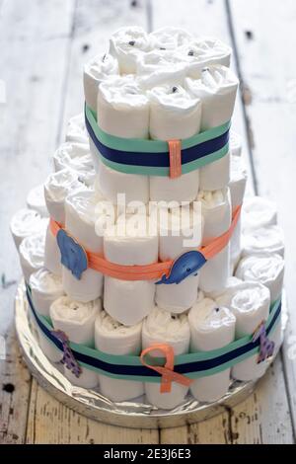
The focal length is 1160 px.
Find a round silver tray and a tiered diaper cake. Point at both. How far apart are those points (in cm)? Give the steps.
Round silver tray: pixel (102, 403), depth ≈ 119.1 cm
Tiered diaper cake: pixel (153, 231), depth ≈ 106.2 cm
Difference across the image ≈ 18.3 cm
Depth difference = 119.1 − 106.2 = 12.9 cm
Total distance = √(difference across the image² + depth difference²) = √(18.3² + 12.9²) = 22.4 cm
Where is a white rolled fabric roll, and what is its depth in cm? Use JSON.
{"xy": [174, 126], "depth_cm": 101.8}
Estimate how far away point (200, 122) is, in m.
1.041
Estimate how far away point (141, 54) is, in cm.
106.9
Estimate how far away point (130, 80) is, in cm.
105.3
